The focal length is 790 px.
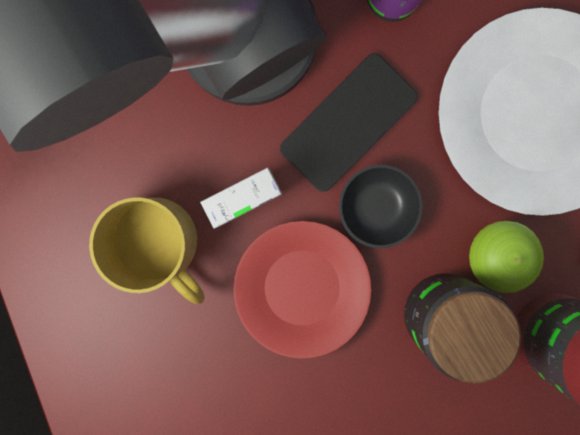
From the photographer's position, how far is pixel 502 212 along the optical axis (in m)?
0.823

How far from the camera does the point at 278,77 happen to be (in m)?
0.786

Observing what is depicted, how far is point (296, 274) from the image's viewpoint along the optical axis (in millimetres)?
822

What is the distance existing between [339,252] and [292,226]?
5.5cm

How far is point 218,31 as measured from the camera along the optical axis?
59.0 cm

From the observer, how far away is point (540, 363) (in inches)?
28.93

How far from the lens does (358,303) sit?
81.1 centimetres

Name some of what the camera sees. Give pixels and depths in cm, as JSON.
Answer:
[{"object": "phone", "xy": [348, 122], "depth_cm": 81.4}, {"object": "bowl", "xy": [380, 206], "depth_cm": 82.0}, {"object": "box", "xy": [241, 198], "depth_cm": 74.5}, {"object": "plate", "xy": [522, 112], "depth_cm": 81.6}]

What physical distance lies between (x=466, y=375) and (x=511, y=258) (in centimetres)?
13.8

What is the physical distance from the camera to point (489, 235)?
77.3 cm

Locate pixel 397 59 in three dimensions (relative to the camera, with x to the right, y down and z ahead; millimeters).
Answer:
(112, -164, 820)

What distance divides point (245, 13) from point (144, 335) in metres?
0.371

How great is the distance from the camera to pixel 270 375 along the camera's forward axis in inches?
32.65

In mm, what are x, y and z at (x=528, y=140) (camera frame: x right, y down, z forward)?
(248, -80, 817)

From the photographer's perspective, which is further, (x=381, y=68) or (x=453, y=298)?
(x=381, y=68)

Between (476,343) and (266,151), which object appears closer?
(476,343)

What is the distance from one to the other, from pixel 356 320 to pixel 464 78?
0.272 meters

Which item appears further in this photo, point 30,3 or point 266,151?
point 266,151
